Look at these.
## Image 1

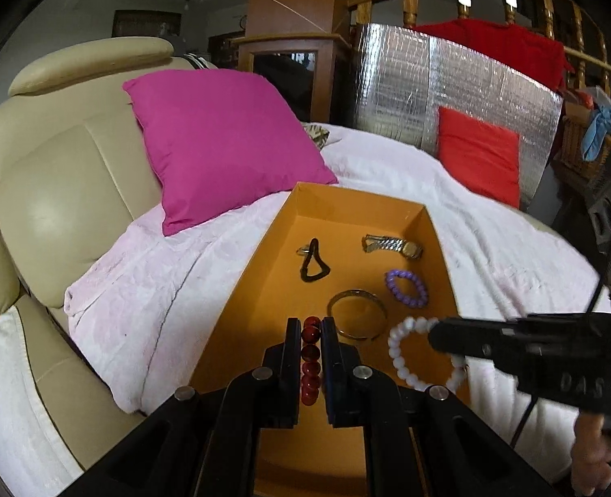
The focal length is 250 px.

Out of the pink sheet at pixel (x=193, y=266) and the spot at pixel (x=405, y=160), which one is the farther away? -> The spot at pixel (x=405, y=160).
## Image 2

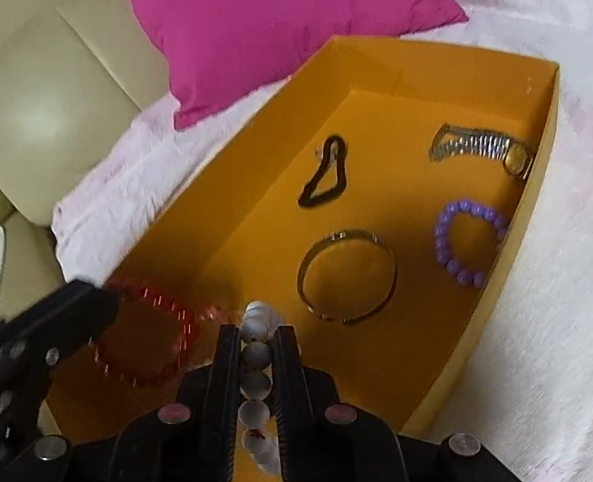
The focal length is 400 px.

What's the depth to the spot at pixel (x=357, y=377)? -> 20.6cm.
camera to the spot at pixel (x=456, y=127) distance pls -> 27.5cm.
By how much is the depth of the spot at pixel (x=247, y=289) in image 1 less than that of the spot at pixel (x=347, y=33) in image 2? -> 18.7cm.
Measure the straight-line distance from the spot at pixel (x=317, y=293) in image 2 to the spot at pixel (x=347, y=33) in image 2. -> 31.6cm.
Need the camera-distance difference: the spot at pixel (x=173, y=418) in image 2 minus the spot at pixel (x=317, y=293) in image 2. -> -17.0cm.
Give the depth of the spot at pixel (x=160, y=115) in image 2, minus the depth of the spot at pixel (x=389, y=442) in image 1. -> 43.2cm.
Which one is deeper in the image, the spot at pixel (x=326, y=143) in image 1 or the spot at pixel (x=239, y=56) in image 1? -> The spot at pixel (x=239, y=56) in image 1.
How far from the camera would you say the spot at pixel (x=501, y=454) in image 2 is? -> 15.6cm.
